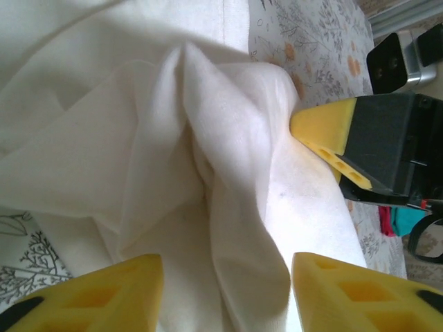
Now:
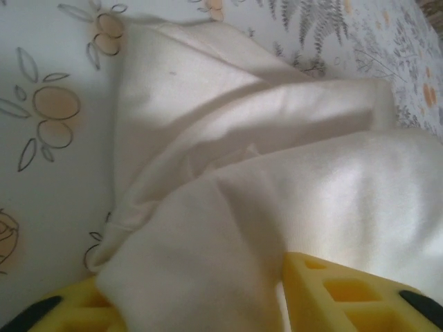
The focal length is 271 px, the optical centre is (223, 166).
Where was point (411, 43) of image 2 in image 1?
[337, 17]
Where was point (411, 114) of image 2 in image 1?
[334, 79]
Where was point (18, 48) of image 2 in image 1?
out of view
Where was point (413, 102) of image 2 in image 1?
[337, 69]
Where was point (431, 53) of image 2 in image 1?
[357, 30]
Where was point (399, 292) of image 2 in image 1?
on the gripper
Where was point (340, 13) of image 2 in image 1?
out of view
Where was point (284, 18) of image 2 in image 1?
out of view
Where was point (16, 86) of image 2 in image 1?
out of view
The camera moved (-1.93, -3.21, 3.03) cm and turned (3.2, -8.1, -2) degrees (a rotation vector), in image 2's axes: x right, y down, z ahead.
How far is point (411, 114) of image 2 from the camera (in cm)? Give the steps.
Same point in image 1: (334, 79)
Lens distortion: small
Without the rotation = (334, 79) rotated by (-3.2, 8.1, 2) degrees = (382, 95)
Disparity in x = 382 - 411 = -29 px
Pixels from centre = 382 - 223 = 159 px
Depth = (focal length * move right - pixels from centre * move ahead) / disparity = (271 * (-1.93) - 159 * 3.03) / (-29) = (-523.03 - 481.77) / (-29) = -1004.8 / (-29) = 34.6 cm
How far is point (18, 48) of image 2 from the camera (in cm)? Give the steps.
Same point in image 1: out of view, so can't triangulate
Depth by eye ~ 8.0 cm
